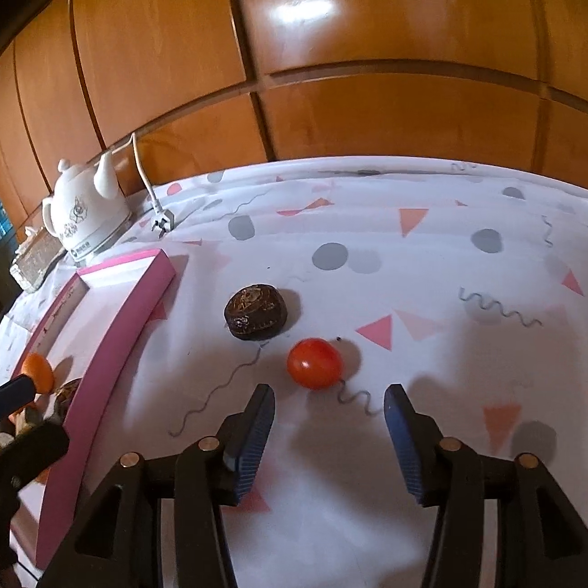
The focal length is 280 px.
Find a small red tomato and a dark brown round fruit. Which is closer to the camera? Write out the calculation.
Small red tomato: pixel (315, 364), depth ≈ 14.4 cm
Dark brown round fruit: pixel (256, 311), depth ≈ 17.3 cm
Comparison: 14.4 < 17.3
Answer: small red tomato
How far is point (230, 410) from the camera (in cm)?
14.6
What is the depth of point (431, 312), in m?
0.180
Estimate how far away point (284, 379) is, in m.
0.159
